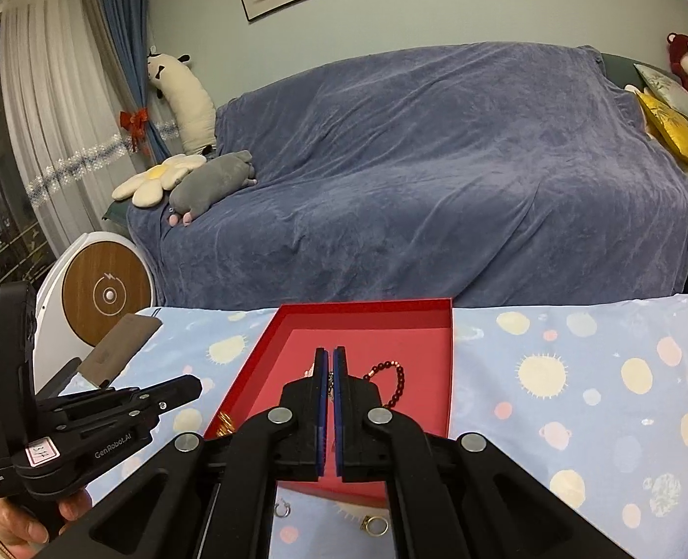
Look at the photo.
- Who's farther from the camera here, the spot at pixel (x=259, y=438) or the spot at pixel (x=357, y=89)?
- The spot at pixel (x=357, y=89)
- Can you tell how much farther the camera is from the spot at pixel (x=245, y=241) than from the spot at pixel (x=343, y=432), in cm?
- Roughly 90.1 cm
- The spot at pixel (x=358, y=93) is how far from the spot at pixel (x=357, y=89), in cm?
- Roughly 3.7 cm
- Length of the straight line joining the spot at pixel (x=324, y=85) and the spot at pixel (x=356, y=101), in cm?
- Roughly 26.9 cm
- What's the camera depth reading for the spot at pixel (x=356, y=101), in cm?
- Roughly 108.8 cm
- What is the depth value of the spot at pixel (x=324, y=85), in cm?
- Roughly 121.7 cm
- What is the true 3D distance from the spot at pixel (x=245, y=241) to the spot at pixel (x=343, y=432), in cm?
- Roughly 97.6 cm
